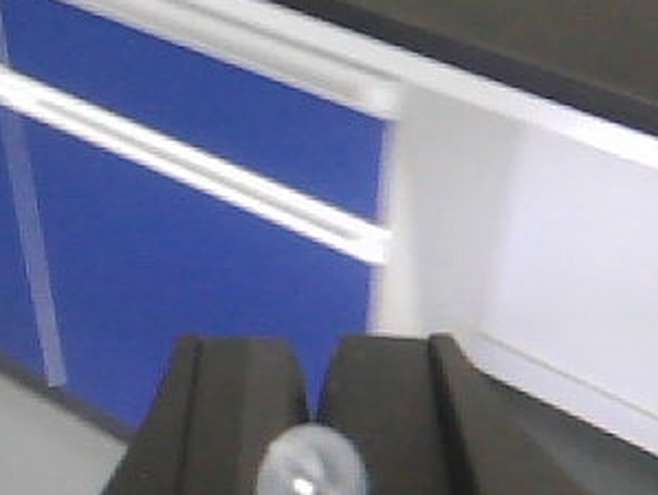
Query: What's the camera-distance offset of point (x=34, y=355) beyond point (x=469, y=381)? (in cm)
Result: 110.9 centimeters
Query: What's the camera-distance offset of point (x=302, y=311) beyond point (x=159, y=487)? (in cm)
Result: 82.9 centimeters
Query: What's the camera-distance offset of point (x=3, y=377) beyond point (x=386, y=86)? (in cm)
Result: 62.8 centimeters
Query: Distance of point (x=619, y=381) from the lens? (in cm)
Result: 128.2 centimeters
